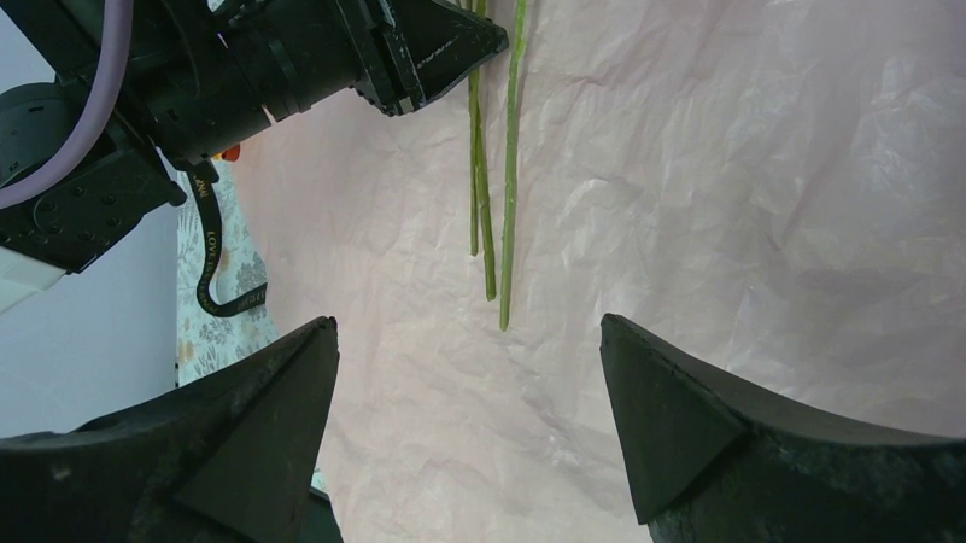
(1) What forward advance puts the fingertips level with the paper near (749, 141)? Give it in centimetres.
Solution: I'd say 11.7 centimetres.
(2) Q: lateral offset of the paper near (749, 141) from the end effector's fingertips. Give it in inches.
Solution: From here, 5.2 inches right.
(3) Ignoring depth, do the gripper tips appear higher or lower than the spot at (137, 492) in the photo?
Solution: The gripper tips are higher in the photo.
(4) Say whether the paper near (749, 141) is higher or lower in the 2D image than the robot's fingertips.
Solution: The paper near (749, 141) is higher in the 2D image.
